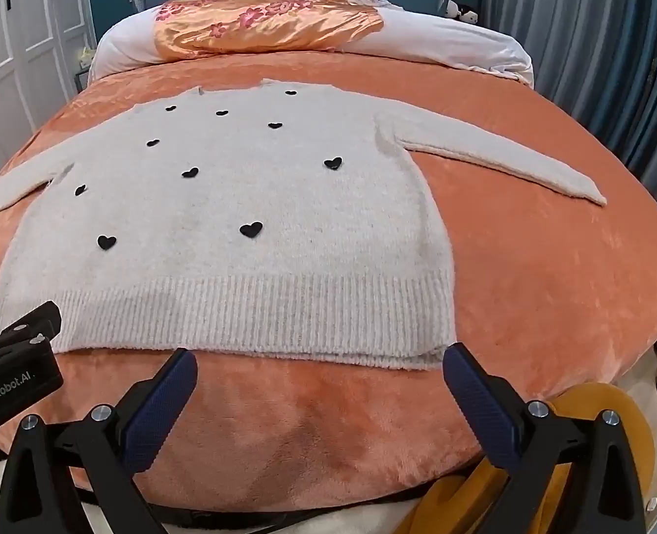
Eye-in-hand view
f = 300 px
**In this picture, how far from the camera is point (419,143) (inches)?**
14.9 inches

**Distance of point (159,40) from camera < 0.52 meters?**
no

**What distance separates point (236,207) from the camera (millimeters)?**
276 millimeters

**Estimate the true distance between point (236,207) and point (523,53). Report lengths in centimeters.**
136.6 centimeters

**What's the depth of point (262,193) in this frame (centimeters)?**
29.0 centimeters

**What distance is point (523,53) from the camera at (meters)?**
0.836 meters

